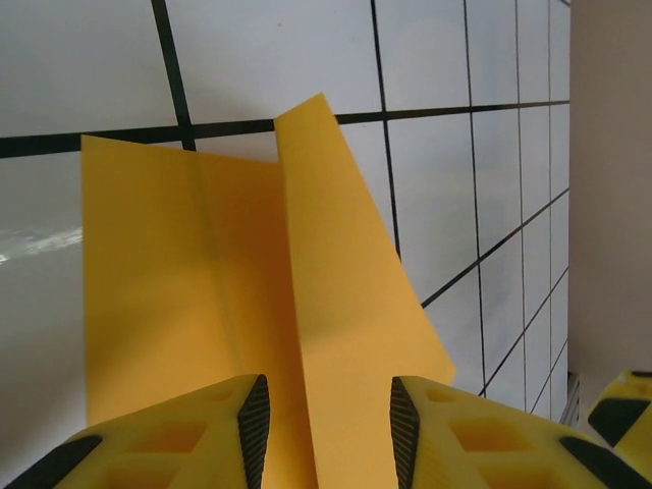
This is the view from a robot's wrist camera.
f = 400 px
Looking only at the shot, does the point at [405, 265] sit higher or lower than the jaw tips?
higher
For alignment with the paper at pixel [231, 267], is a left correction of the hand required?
yes
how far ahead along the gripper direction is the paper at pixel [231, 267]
3.9 centimeters
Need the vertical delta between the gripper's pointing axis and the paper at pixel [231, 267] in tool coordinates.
up 1.2 centimeters
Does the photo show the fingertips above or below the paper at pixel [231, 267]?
below
